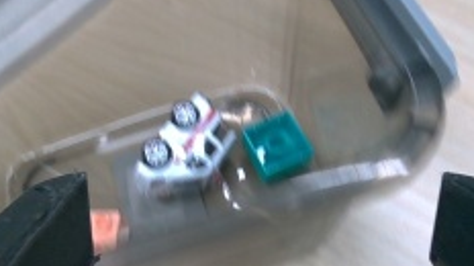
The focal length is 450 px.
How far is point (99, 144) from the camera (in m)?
0.305
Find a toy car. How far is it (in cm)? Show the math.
Position in the image: (184, 156)
Endpoints: (160, 132), (213, 174)
Size in pixels = sqrt((213 - 160)^2 + (174 - 132)^2) = 68 px
True size: about 3.8 cm
Distance = focal length * true size / size in pixels = 450 * 3.8 / 68 = 25.1 cm
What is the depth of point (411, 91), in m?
0.147
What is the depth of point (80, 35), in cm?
31.0
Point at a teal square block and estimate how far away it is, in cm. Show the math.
Position in the image: (276, 144)
Endpoints: (251, 160), (304, 134)
Size in pixels = sqrt((304 - 251)^2 + (160 - 134)^2) = 59 px
True size: about 3.6 cm
Distance = focal length * true size / size in pixels = 450 * 3.6 / 59 = 27.5 cm
